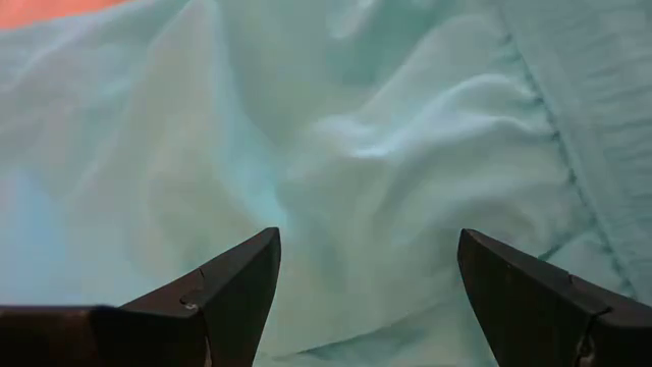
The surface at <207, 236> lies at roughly 188mm from the camera.
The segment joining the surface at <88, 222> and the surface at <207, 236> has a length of 92mm.
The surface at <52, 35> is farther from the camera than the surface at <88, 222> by 36mm.
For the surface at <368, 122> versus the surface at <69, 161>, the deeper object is the surface at <69, 161>.
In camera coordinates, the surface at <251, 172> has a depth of 196mm.
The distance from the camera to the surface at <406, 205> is 163mm.
